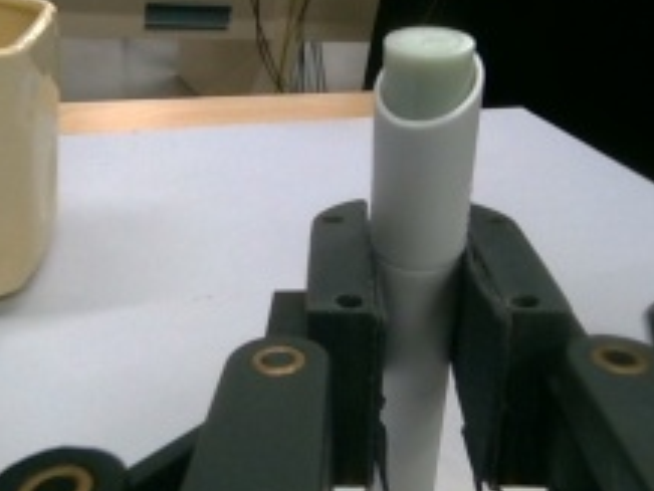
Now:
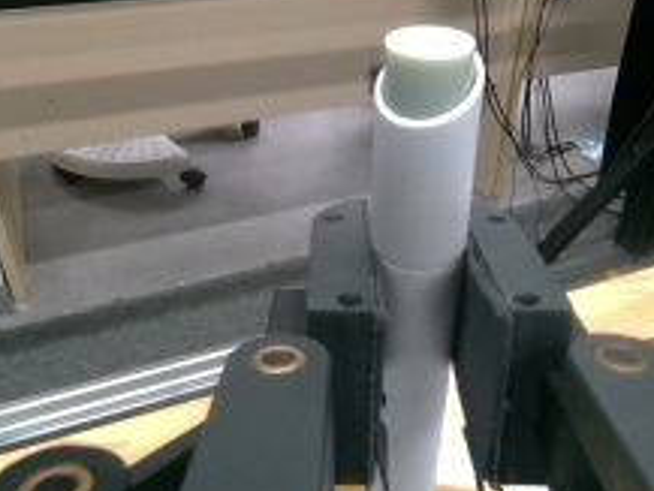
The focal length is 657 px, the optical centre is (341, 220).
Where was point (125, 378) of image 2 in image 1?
out of view
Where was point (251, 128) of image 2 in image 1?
hidden
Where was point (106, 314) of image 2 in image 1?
out of view
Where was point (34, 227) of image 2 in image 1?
out of view
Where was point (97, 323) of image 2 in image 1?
out of view
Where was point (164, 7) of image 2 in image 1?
out of view
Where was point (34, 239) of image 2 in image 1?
out of view
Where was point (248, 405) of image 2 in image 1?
on the gripper
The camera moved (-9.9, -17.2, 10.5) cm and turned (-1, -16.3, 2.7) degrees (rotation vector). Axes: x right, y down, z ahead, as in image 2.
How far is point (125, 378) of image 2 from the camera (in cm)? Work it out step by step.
In image 1: out of view, so can't triangulate
Depth by eye ≈ 115.3 cm
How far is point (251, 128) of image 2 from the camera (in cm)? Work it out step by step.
In image 1: hidden, so can't triangulate
Depth by eye ≈ 209.0 cm
